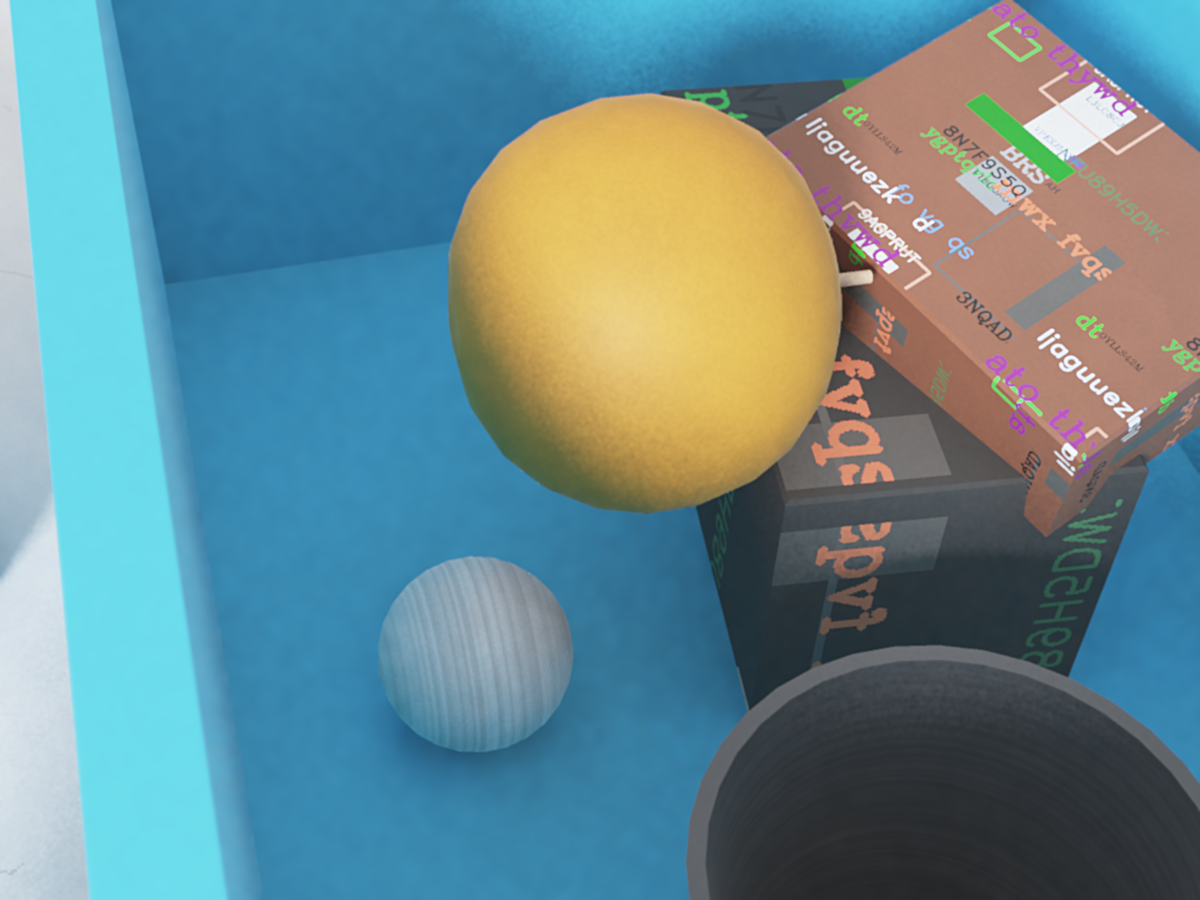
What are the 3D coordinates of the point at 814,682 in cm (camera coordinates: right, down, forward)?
(3.5, 3.8, 29.6)

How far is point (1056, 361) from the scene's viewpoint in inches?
12.93

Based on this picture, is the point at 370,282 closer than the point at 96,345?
No

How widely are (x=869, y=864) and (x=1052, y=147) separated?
0.145 metres

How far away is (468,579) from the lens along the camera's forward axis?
355 millimetres

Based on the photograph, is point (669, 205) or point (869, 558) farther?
point (869, 558)

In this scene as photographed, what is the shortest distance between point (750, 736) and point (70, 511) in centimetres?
12.9

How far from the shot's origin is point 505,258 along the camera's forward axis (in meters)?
0.297

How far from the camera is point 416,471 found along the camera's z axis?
0.427 meters

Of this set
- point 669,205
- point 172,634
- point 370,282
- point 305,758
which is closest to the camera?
point 172,634

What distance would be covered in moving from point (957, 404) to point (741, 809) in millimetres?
93

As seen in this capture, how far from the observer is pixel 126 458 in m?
0.203

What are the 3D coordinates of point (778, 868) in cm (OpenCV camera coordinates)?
(3.2, 7.4, 31.8)

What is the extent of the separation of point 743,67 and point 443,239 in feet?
0.301

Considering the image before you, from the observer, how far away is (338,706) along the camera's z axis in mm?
381

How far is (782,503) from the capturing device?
331 mm

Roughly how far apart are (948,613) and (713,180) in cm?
11.5

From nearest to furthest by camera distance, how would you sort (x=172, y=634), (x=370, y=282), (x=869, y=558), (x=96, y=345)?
(x=172, y=634), (x=96, y=345), (x=869, y=558), (x=370, y=282)

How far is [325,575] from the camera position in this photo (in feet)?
1.327

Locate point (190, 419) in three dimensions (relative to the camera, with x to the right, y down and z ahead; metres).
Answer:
(-0.100, -0.007, 0.436)

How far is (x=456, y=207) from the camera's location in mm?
475

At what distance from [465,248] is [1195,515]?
209 mm

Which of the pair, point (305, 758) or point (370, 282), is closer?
point (305, 758)
